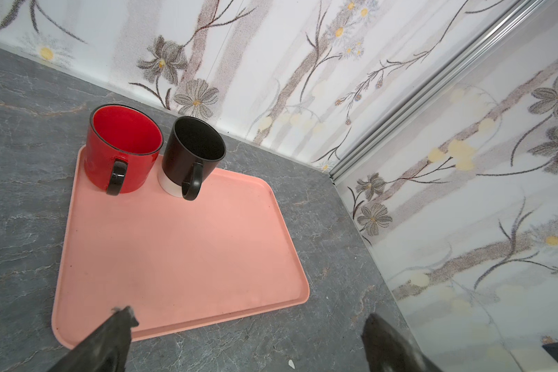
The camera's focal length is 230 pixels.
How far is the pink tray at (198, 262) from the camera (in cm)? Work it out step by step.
Actual size ~ 38.6 cm
Edges: (63, 245), (305, 276)
Size in the image = sqrt((305 - 63)**2 + (276 - 245)**2) = 244 px
Depth = focal length * actual size / size in the image = 230 * 38.6 / 244 = 36.4 cm
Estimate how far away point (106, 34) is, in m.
0.432
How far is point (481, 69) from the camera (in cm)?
62.5
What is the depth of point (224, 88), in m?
0.568
